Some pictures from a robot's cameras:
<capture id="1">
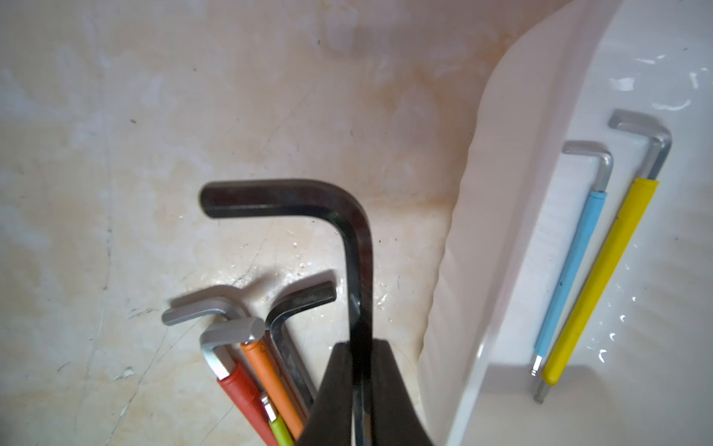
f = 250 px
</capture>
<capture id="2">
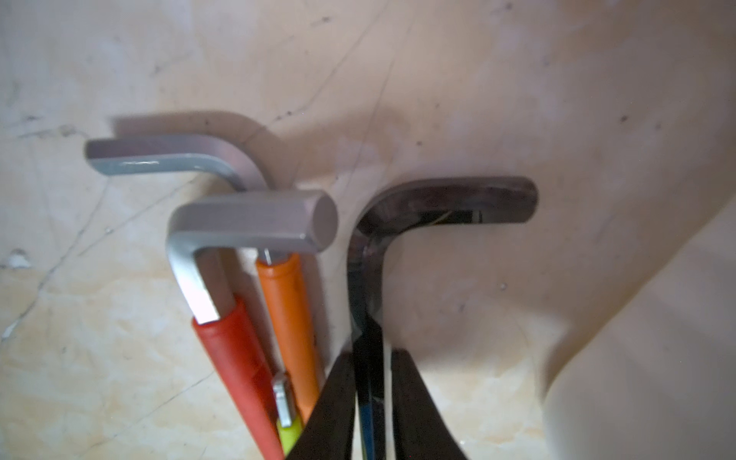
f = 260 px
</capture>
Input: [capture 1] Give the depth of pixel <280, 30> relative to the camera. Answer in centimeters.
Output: 11.1 centimeters
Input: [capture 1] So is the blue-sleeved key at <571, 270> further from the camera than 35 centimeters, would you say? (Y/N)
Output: N
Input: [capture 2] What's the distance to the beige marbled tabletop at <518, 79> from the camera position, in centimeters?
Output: 6.1 centimeters
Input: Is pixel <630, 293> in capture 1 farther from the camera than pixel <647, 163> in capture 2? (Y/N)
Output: Y
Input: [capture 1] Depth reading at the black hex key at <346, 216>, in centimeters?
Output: 7.2 centimeters
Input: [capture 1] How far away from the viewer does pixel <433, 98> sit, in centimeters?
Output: 12.5 centimeters
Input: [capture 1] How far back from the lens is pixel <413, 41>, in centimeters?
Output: 11.7 centimeters
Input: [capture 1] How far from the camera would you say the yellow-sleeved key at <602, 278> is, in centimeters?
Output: 15.9 centimeters
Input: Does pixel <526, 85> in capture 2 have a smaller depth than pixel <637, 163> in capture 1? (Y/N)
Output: Y
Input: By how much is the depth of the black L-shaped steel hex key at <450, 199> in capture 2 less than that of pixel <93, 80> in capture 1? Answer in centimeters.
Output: 4.3 centimeters
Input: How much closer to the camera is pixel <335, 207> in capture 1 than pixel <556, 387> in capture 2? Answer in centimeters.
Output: 2.6 centimeters
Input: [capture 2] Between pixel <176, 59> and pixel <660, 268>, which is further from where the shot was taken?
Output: Pixel <660, 268>
